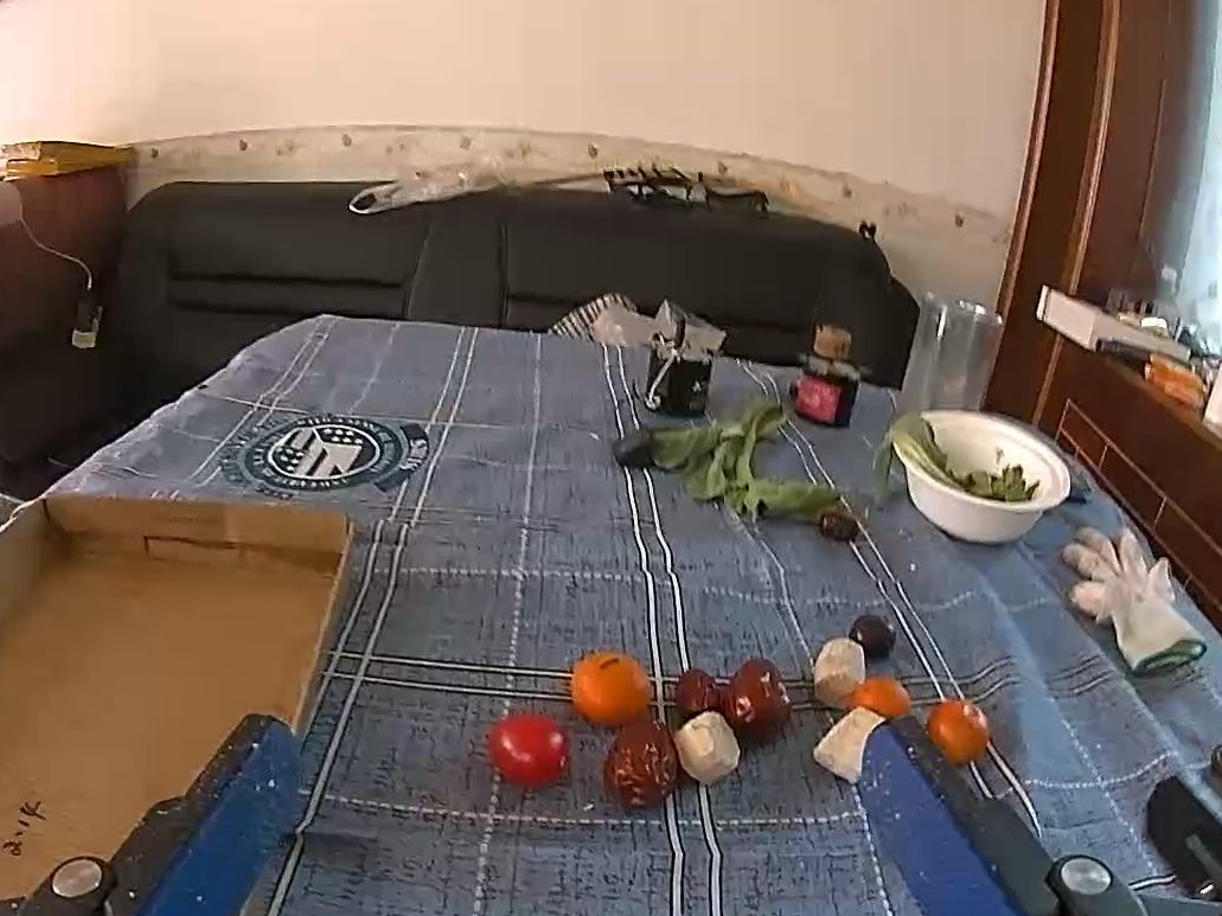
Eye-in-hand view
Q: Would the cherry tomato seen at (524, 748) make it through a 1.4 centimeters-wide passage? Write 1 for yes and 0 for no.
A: 0
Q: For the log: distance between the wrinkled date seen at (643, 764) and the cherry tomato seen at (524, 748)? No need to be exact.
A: 5 centimeters
